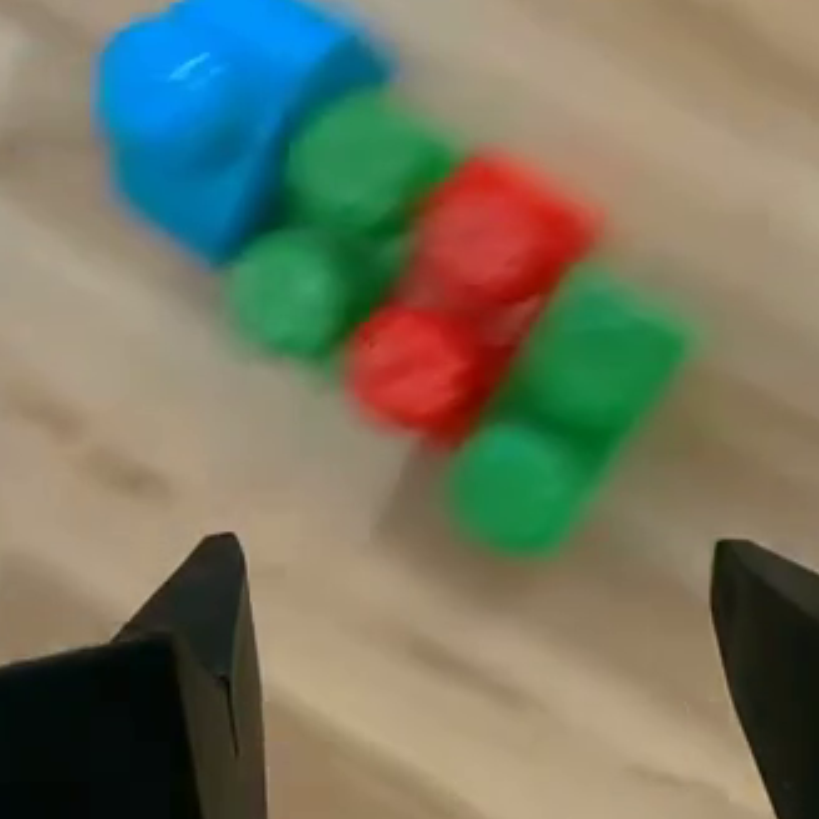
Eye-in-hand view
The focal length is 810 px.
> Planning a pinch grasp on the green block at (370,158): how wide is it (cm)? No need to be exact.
3
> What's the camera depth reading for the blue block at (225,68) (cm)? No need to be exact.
16
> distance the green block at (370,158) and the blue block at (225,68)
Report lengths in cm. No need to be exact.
3
